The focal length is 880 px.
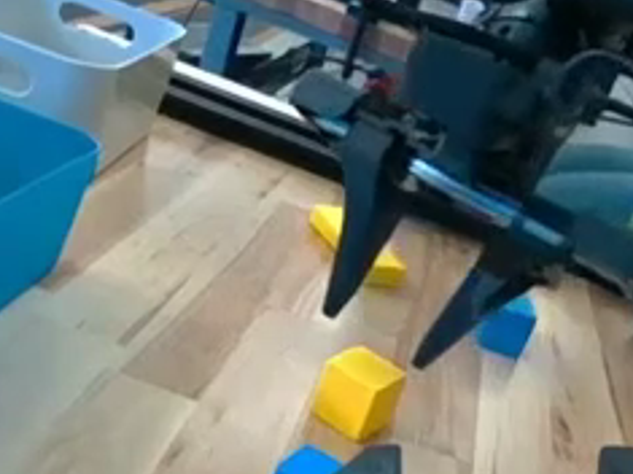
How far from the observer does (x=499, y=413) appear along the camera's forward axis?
1.532 feet

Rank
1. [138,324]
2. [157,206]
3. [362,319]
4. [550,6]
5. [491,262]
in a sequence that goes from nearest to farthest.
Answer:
1. [550,6]
2. [491,262]
3. [138,324]
4. [362,319]
5. [157,206]

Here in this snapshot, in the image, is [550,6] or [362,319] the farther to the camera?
[362,319]

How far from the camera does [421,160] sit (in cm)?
40.2

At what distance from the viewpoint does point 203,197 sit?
2.036 ft

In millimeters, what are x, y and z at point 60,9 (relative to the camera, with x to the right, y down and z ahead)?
(-191, -171, 722)

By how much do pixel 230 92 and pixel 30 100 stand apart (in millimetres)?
302

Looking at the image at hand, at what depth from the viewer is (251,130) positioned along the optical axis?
75.7 cm

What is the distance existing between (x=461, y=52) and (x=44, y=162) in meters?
0.221

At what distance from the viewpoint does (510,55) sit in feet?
1.237

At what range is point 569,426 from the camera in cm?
47.8

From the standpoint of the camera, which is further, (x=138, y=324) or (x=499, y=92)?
(x=138, y=324)

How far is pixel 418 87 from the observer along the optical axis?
1.307ft

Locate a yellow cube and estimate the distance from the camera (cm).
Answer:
(362, 394), 40.1 cm

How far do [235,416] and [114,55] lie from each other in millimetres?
392

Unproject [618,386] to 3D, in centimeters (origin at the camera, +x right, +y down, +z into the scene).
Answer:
(19.8, 9.7, 54.7)

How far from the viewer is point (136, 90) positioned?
23.83 inches

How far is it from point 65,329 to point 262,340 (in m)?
0.098
